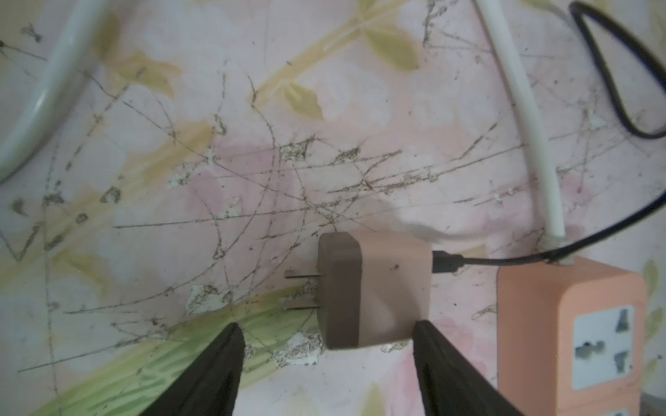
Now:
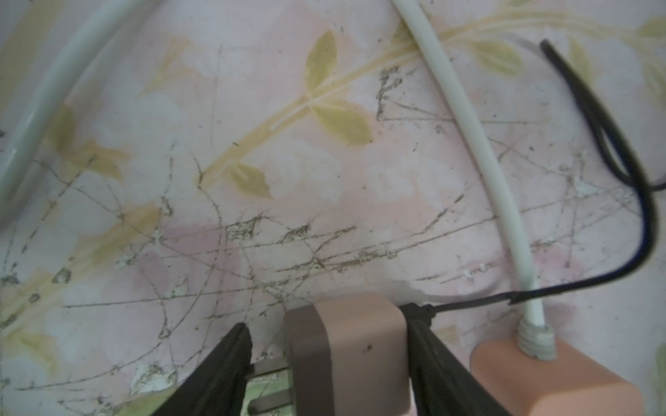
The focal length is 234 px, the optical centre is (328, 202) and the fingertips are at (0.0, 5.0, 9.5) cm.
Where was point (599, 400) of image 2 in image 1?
[612, 288]
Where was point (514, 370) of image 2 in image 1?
[541, 272]
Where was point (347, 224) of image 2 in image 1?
[393, 148]
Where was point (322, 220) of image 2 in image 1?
[371, 143]
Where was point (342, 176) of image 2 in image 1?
[390, 101]
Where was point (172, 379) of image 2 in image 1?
[227, 298]
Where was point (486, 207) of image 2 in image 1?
[516, 135]
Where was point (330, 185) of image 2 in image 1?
[379, 109]
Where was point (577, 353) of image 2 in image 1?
[590, 261]
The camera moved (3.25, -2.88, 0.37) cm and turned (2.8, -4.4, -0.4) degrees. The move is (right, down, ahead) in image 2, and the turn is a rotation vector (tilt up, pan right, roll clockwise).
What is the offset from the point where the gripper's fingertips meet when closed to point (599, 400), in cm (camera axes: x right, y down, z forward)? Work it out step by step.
Same point in image 1: (612, 288)
Lens distortion: small
Corrected for the turn = (612, 288) rotated by (-2.8, 4.4, 0.4) degrees = (667, 314)
Shift in y = 314 − 400 = -86 px
Pixels from centre = 314 − 202 = 112 px
Depth = (focal length × move down − pixels from centre × move ahead) / shift = (234 × (-2.88) − 112 × 0.37) / (-86) = (-673.92 − 41.44) / (-86) = -715.36 / (-86) = 8.3 cm
Right of the camera ≈ 9.7 cm
Down from the camera ≈ 6.6 cm
From the fingertips = (right, down, depth) − fingertips = (9.7, 6.6, 8.3) − (0.0, 5.0, 9.5) = (9.7, 1.6, -1.2) cm
Is that point where the fingertips would close? no
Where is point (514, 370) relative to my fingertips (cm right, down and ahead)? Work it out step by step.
Same point in image 1: (541, 272)
Lens distortion: small
Corrected for the turn = (541, 272) rotated by (-2.8, 4.4, 0.4) degrees = (580, 293)
Shift in y = 293 − 370 = -77 px
Pixels from centre = 293 − 202 = 91 px
Depth = (focal length × move down − pixels from centre × move ahead) / shift = (234 × (-2.88) − 91 × 0.37) / (-77) = (-673.92 − 33.67) / (-77) = -707.59 / (-77) = 9.2 cm
Right of the camera ≈ 7.4 cm
Down from the camera ≈ 6.2 cm
From the fingertips = (right, down, depth) − fingertips = (7.4, 6.2, 9.2) − (0.0, 5.0, 9.5) = (7.4, 1.2, -0.3) cm
Is that point where the fingertips would close? no
